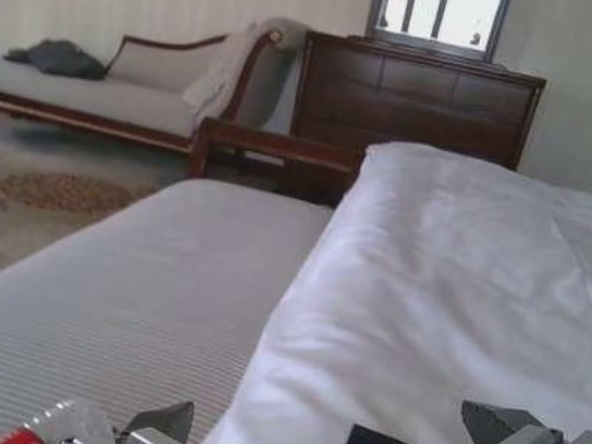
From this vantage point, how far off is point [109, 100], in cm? Maybe 295.6 cm.
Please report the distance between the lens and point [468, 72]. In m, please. Maybe 2.831 m.
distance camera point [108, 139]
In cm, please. Looks like 364.4 cm.
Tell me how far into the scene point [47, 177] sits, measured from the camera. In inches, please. Somewhere near 109.2 in.
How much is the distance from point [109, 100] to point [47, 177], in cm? approx 49.1 cm
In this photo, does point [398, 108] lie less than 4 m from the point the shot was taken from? Yes.
